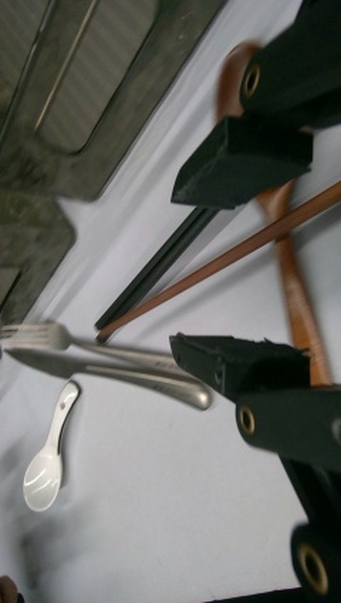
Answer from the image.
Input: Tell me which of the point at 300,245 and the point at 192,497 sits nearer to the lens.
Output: point at 300,245
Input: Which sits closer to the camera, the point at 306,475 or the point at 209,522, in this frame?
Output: point at 306,475
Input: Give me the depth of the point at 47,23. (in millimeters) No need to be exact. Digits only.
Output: 124
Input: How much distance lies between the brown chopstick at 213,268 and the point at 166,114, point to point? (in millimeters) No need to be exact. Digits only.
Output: 95
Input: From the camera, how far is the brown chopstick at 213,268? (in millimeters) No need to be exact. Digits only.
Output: 166
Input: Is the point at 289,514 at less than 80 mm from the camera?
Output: no
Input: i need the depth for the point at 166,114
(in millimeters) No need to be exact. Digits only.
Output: 179
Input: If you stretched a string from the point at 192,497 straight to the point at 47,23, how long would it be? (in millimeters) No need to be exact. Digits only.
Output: 262
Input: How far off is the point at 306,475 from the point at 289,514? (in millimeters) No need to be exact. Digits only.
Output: 135
